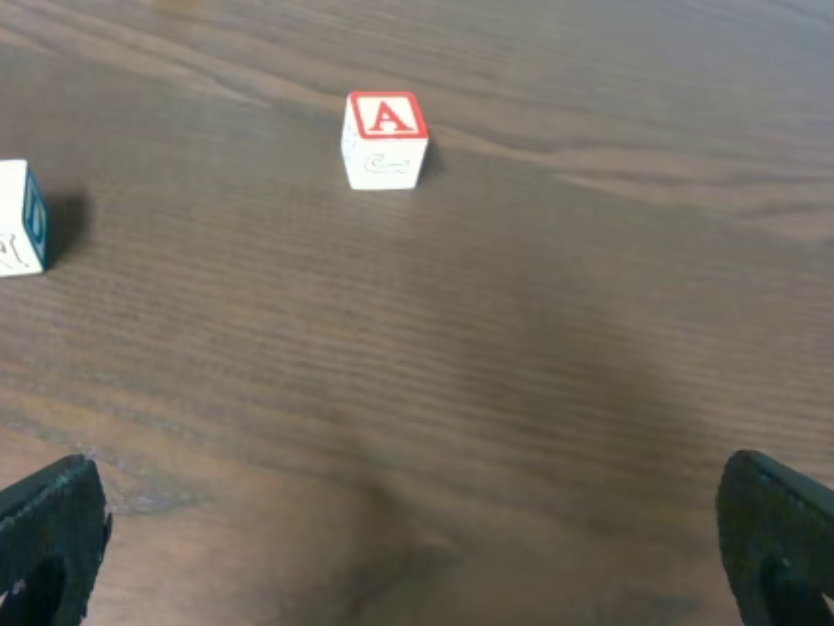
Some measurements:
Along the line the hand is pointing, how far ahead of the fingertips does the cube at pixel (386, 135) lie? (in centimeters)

18.4 centimeters

